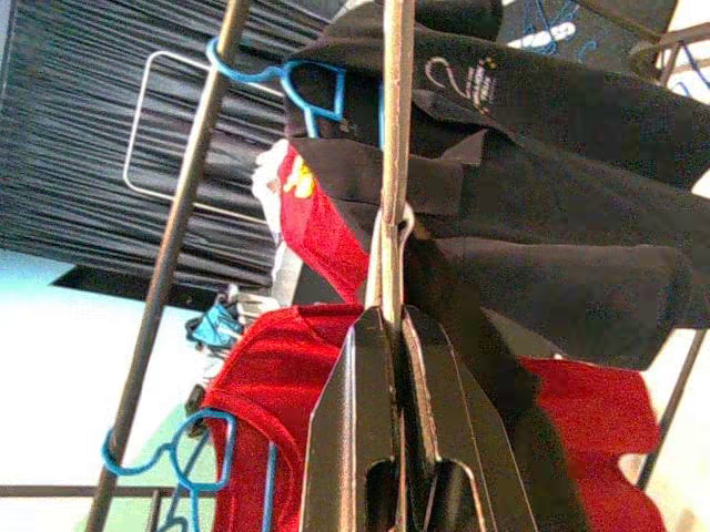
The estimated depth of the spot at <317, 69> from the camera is 42.6 cm.
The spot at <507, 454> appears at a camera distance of 6.6 cm.
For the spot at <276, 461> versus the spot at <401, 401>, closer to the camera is the spot at <401, 401>.
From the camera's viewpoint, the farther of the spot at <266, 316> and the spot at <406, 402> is the spot at <266, 316>.
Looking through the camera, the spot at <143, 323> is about 45.1 cm away.
